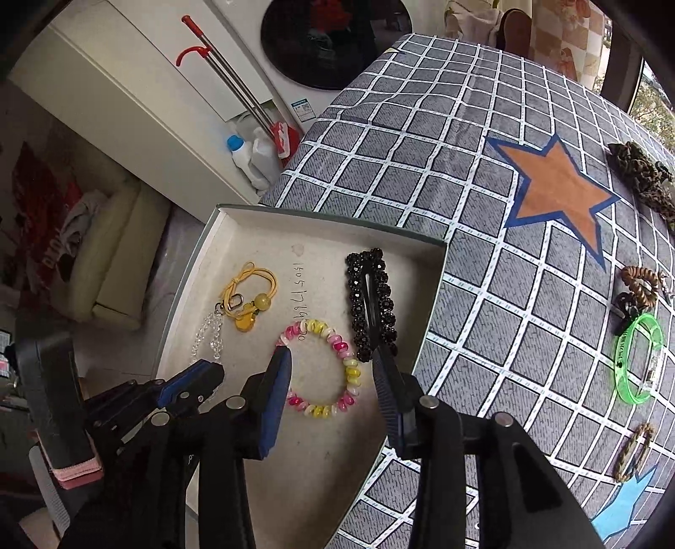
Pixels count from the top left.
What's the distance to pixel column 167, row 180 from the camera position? 77.4 centimetres
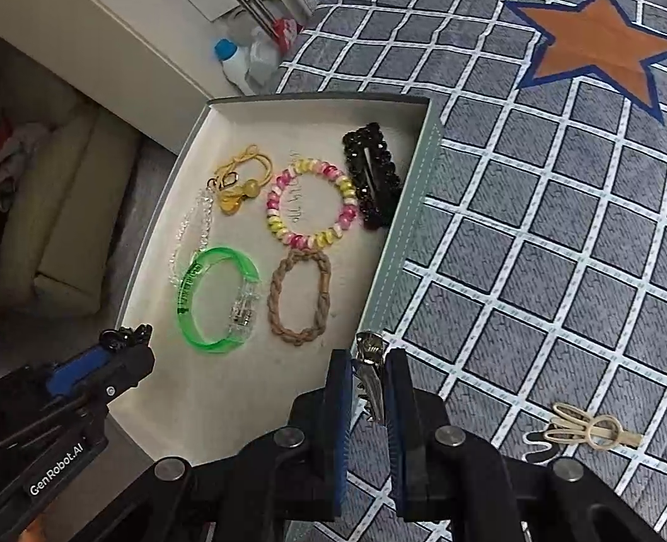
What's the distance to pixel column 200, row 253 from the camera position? 30.9 centimetres
